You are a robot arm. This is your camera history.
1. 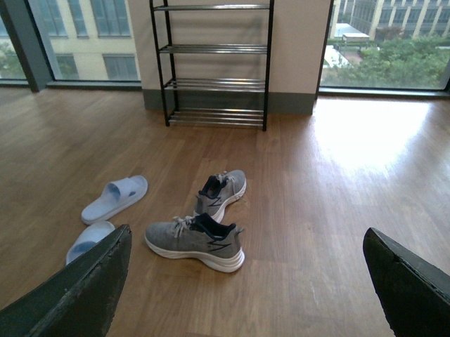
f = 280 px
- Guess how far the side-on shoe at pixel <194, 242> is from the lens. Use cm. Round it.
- 65 centimetres
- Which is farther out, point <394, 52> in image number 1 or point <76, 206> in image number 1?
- point <394, 52> in image number 1
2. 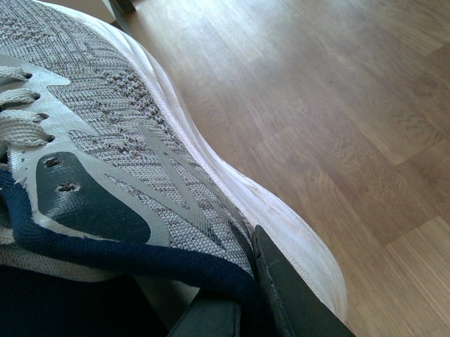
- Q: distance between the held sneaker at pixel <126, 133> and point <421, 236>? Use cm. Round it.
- 58 centimetres
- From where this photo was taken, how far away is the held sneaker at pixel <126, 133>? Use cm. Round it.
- 10 centimetres
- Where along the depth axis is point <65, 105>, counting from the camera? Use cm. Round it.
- 10 centimetres
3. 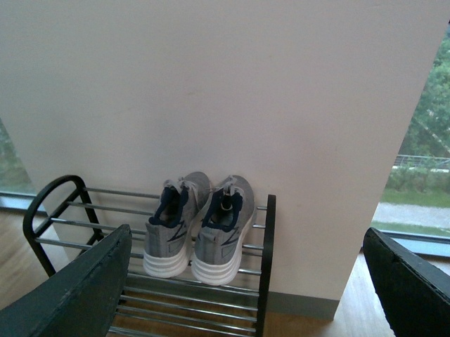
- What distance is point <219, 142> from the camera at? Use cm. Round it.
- 59 centimetres
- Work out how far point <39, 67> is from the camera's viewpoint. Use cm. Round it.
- 57 centimetres
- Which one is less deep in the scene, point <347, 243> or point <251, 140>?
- point <251, 140>
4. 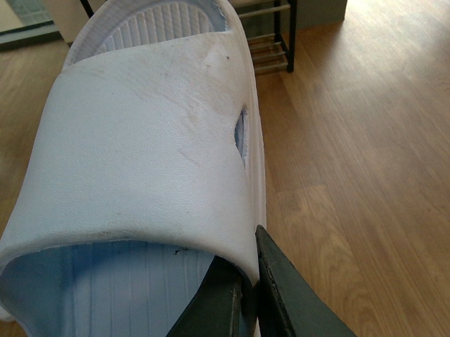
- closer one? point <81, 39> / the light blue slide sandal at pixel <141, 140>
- the light blue slide sandal at pixel <141, 140>
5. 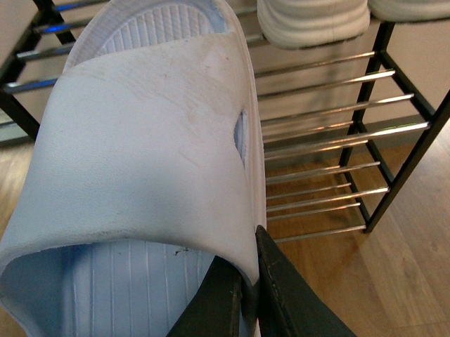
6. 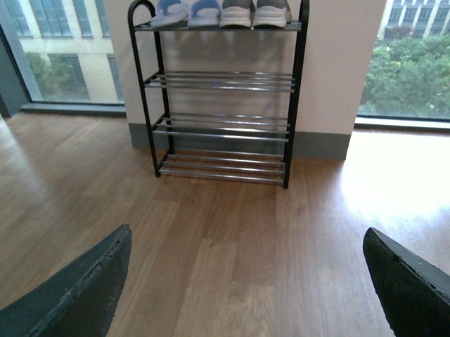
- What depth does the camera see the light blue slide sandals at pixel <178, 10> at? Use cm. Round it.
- 75 centimetres
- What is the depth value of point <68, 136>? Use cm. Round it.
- 133 centimetres
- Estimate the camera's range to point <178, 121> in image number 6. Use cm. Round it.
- 113 centimetres
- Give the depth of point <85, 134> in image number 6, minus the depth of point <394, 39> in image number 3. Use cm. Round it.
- 90 centimetres
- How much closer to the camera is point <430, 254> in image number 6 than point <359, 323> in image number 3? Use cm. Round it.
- 20 centimetres
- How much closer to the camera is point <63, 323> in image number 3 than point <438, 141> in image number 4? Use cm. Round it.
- 57 centimetres
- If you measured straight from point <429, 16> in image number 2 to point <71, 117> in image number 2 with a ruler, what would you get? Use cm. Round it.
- 90 centimetres
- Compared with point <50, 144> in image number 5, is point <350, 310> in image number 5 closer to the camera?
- no
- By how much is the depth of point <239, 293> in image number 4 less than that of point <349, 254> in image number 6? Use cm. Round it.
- 67 centimetres
